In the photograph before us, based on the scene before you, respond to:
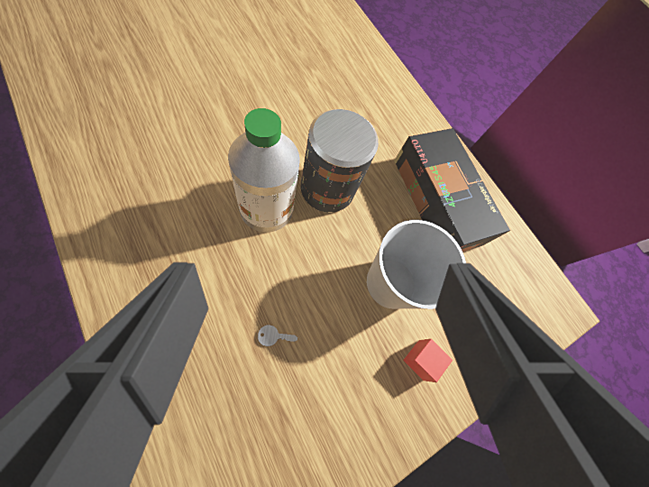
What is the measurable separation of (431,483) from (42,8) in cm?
128.3

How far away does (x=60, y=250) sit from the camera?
1.091 feet

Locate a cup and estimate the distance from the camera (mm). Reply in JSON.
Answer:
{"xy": [412, 265], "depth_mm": 376}

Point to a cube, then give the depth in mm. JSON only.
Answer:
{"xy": [428, 360], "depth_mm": 322}

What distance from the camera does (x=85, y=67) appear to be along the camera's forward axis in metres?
0.422

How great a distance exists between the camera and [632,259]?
1658 millimetres

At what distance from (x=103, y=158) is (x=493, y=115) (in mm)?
2127

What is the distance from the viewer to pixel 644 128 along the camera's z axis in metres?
1.084

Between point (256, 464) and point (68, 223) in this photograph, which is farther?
point (68, 223)

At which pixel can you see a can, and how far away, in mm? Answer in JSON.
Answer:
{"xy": [336, 159], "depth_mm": 299}

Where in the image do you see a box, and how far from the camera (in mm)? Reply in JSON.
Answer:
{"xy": [449, 188], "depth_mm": 378}

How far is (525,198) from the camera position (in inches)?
62.49

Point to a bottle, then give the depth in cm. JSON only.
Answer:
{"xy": [264, 171], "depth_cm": 27.1}

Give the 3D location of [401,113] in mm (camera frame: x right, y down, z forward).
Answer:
(123, -209, 485)

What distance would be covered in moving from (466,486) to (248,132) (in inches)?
37.29

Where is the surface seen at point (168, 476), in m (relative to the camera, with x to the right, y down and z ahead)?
(-0.144, 0.214, 0.278)

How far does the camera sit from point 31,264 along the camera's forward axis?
1.181m

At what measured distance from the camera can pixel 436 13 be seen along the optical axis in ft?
7.134

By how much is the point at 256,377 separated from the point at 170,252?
17.2 cm

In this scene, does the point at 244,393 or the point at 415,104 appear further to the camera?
the point at 415,104

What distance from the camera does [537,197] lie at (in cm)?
152.6

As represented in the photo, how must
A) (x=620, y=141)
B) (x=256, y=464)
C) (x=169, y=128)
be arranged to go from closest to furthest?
(x=256, y=464), (x=169, y=128), (x=620, y=141)

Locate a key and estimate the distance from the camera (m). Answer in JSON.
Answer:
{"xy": [273, 335], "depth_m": 0.332}
